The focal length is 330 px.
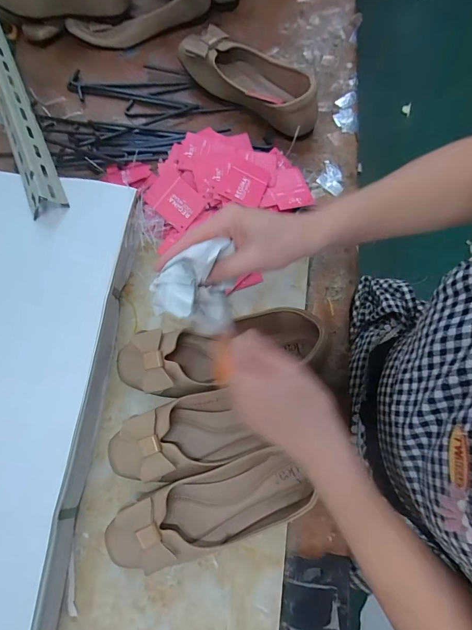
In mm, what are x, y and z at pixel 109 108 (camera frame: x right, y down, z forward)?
(-216, -340, 591)

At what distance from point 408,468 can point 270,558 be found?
0.648 ft

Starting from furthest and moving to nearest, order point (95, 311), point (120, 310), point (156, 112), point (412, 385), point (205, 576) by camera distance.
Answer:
1. point (156, 112)
2. point (95, 311)
3. point (120, 310)
4. point (205, 576)
5. point (412, 385)

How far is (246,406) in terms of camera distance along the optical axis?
297 millimetres

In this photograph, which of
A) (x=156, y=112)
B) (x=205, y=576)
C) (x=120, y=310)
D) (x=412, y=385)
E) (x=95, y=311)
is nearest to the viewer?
(x=412, y=385)

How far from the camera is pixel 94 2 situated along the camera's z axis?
576mm

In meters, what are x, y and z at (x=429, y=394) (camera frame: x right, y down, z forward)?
(0.150, 0.065, 0.258)

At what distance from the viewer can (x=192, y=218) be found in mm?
472

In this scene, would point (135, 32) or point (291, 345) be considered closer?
point (291, 345)

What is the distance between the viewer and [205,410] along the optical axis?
390mm

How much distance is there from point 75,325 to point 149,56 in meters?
0.486

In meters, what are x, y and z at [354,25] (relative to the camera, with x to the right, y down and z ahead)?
(0.212, -0.514, 0.670)

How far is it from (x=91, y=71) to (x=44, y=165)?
293mm

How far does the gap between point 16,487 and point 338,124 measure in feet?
2.348

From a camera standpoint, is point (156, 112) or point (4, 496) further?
point (156, 112)

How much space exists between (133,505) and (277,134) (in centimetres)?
57.8

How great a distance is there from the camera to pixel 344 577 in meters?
0.357

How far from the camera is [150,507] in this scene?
329mm

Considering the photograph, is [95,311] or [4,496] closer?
[4,496]

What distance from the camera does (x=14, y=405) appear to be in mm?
432

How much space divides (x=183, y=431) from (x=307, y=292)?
248 mm

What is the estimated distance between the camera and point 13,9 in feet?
1.958

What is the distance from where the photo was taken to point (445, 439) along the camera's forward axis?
23.5 cm
